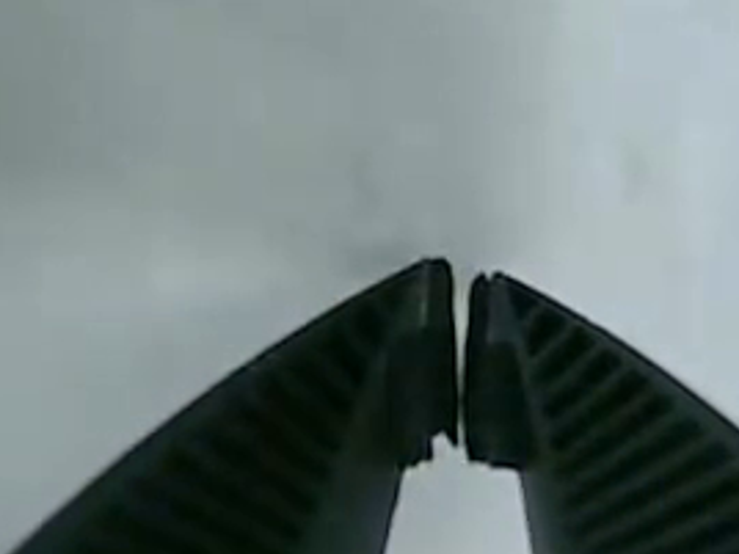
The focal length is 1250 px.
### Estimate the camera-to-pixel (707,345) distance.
133 mm.

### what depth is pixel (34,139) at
127 mm.

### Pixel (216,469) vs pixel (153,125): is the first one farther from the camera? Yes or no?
No.

